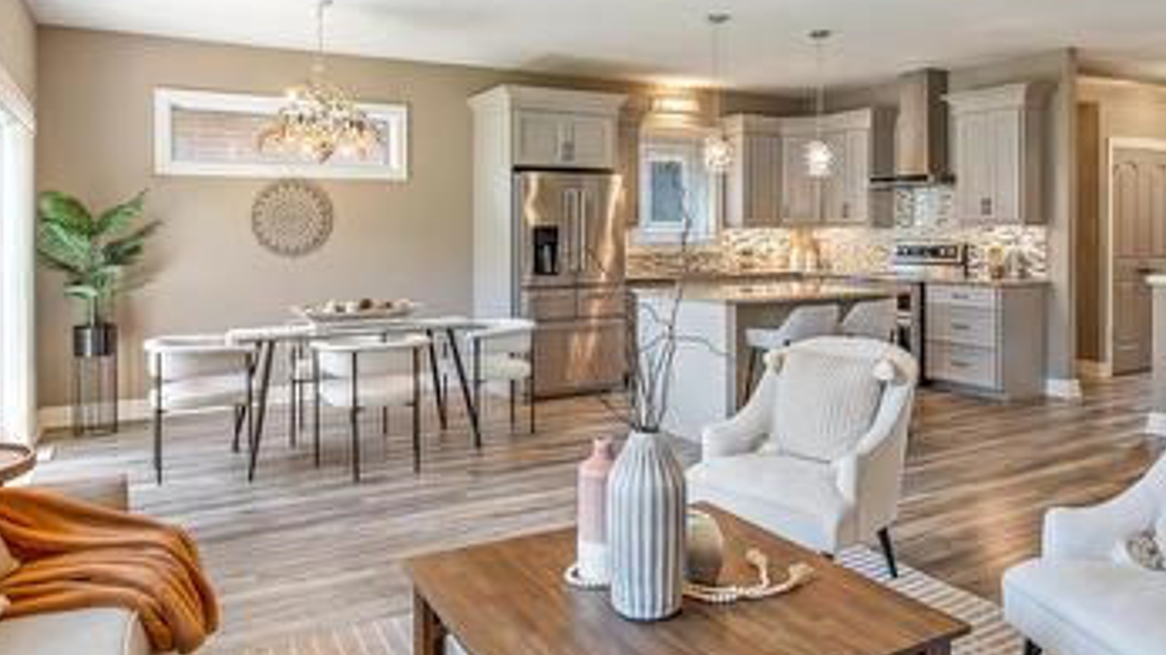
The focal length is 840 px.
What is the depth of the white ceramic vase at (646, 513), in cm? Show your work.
Edge pixels: (645, 428), (645, 622)
True size ≈ 40.5 cm
Size in the image = 622 − 428 = 194 px
Distance = focal length × true size / size in the image = 840 × 40.5 / 194 = 175.4 cm
